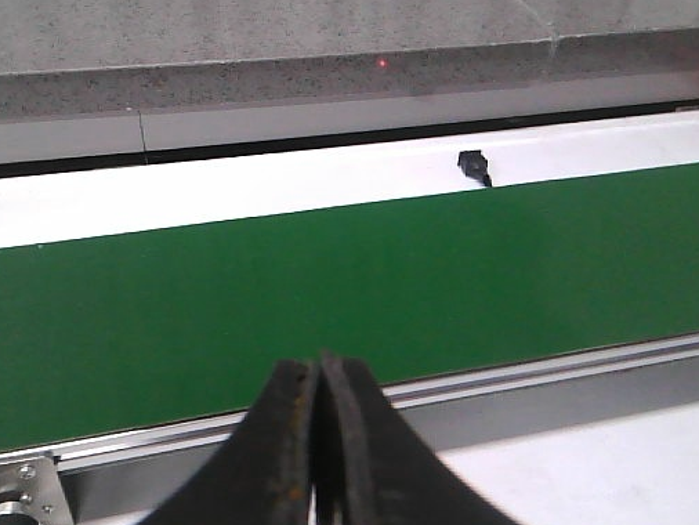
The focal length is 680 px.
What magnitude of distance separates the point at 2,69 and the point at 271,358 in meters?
0.34

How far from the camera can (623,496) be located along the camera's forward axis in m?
0.39

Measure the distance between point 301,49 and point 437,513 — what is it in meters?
0.55

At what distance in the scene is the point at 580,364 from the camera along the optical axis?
377 mm

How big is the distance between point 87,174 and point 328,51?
0.772 feet

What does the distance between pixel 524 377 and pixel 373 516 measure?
0.32 m

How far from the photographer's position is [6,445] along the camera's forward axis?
310 millimetres

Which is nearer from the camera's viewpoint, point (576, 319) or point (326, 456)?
point (326, 456)

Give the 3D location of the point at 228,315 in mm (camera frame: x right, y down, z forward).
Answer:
(-68, 30, 377)

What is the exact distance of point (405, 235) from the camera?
1.433ft

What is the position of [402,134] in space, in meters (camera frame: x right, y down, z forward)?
(0.051, -0.124, 0.657)

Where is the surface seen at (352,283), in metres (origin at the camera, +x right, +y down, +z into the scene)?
(0.002, 0.013, 0.401)

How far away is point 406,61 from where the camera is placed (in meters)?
0.59

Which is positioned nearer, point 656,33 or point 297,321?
point 297,321

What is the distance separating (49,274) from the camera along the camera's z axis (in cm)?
39.3

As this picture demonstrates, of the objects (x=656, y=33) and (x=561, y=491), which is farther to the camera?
(x=656, y=33)

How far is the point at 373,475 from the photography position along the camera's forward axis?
0.08 metres

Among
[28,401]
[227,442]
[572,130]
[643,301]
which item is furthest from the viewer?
[572,130]

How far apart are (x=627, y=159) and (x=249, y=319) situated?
17.11 inches

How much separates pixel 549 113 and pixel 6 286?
20.70 inches

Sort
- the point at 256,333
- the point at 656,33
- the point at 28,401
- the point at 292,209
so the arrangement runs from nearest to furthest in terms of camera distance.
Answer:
the point at 28,401 < the point at 256,333 < the point at 292,209 < the point at 656,33

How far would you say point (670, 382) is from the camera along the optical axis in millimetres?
454

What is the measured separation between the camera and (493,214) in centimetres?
45.8
